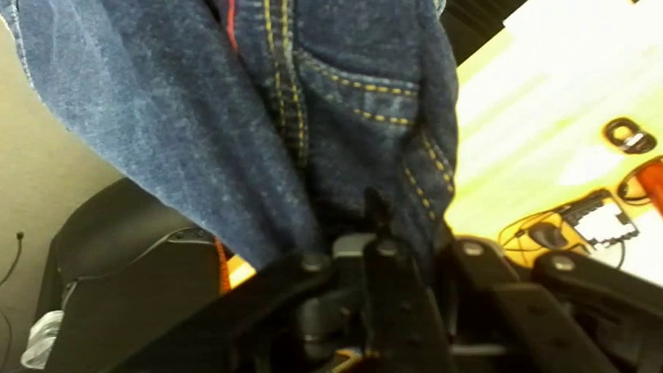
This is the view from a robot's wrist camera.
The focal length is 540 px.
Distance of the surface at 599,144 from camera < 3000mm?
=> Yes
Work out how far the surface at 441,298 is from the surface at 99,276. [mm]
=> 1412mm
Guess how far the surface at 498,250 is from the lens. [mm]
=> 132mm
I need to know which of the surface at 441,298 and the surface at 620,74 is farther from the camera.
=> The surface at 620,74
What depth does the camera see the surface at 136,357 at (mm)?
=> 92mm
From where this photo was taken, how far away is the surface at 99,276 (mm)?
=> 1382mm
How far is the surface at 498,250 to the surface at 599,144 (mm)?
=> 1233mm
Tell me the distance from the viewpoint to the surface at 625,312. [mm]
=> 111mm
